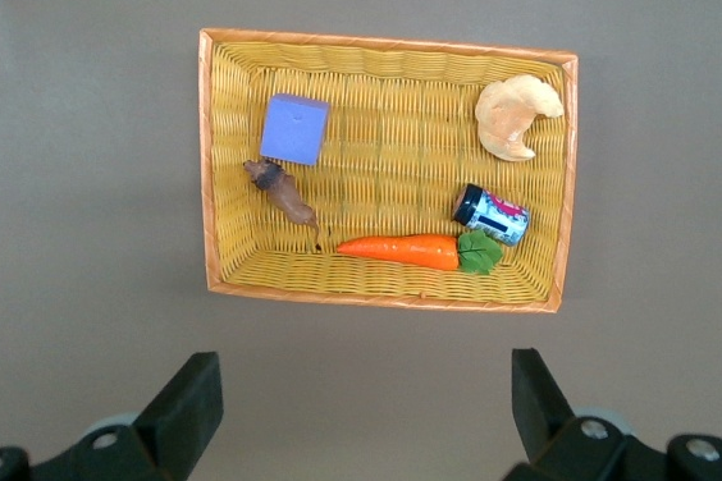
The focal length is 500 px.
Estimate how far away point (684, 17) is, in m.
0.567
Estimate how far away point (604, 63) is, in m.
0.573
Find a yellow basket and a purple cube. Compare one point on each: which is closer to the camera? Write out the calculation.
Yellow basket: at (402, 149), depth ≈ 58.1 cm
Purple cube: at (297, 118), depth ≈ 51.5 cm
Depths: 51.5 < 58.1
Closer to the camera: purple cube
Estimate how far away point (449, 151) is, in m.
0.581
